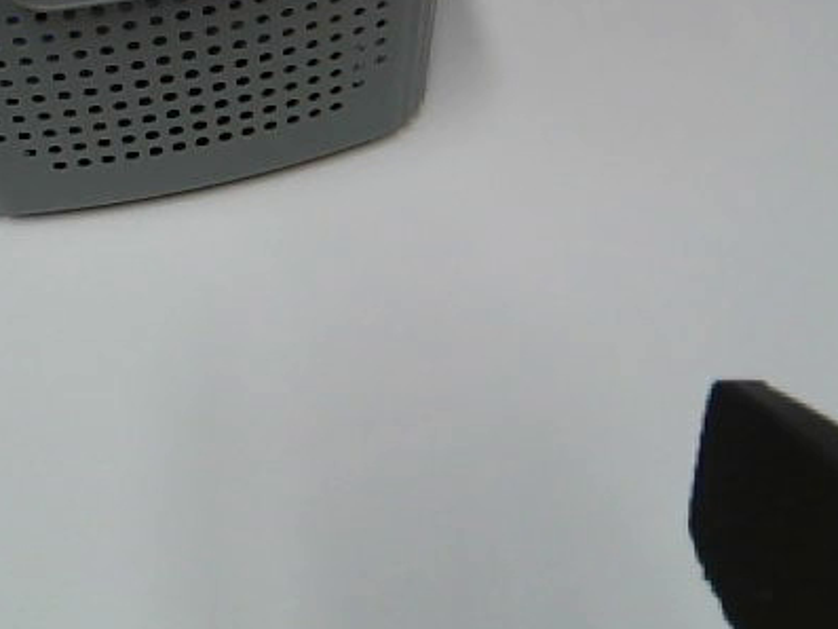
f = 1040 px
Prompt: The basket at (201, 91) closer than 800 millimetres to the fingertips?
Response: Yep.

